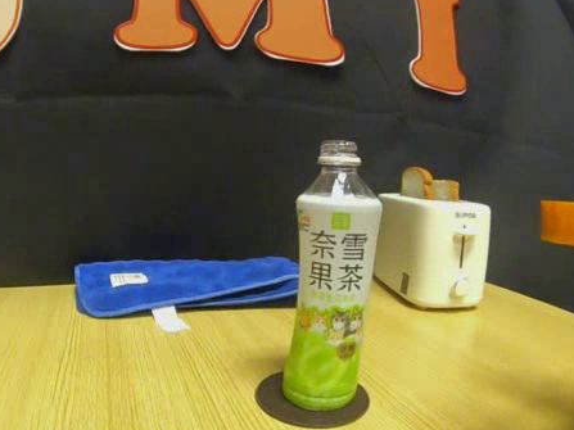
[request] Is the dark round coaster at <315, 419> set back farther from the camera than the folded blue towel at <188, 284>? True or false?
[reply] False
[request] Now find how far the spot at pixel <158, 173> is from the white toaster at <433, 248>.
[reply] Around 418 mm.
[request] Which is at a greater distance from the camera, the spot at pixel <382, 348> or the spot at pixel <165, 375>?
[reply] The spot at pixel <382, 348>, I'd say.
[request] Give the 3D distance separating the folded blue towel at <188, 284> and the spot at pixel <382, 348>.
[reply] 294 mm
